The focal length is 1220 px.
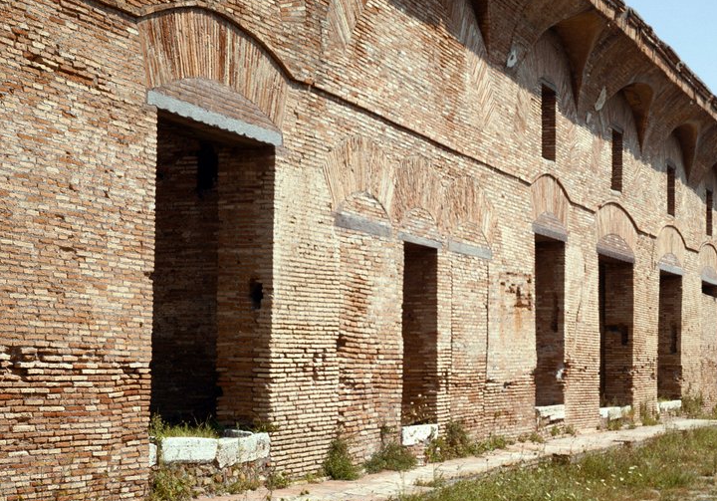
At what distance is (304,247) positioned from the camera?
33.8 feet

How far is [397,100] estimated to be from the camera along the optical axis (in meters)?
12.0

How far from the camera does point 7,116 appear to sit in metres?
7.52

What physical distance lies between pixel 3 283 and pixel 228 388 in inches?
110

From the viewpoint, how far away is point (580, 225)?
17182 millimetres

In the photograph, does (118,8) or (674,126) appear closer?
(118,8)

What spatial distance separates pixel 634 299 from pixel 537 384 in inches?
145

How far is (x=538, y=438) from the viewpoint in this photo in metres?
14.8

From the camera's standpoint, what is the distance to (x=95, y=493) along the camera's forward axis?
8069 millimetres

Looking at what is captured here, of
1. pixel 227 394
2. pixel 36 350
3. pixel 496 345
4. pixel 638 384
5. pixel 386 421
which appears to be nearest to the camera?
pixel 36 350

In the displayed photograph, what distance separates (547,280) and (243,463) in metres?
8.00

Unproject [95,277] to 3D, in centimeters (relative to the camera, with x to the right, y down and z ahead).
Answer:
(-171, 17, 818)

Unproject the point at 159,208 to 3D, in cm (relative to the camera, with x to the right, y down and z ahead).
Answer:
(-179, -38, 1121)

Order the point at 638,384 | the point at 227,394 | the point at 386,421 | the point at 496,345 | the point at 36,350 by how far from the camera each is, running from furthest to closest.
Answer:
the point at 638,384, the point at 496,345, the point at 386,421, the point at 227,394, the point at 36,350

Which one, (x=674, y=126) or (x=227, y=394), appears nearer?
(x=227, y=394)

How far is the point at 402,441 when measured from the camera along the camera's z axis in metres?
11.9

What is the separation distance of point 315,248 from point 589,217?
8019 mm

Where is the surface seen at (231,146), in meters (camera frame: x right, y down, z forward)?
(-1.03, -0.84, 10.02)

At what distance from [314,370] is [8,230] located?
139 inches

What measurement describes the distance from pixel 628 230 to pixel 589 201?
207 centimetres

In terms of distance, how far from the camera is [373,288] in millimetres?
11474

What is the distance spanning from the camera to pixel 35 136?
25.3ft

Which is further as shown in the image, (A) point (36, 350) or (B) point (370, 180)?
(B) point (370, 180)
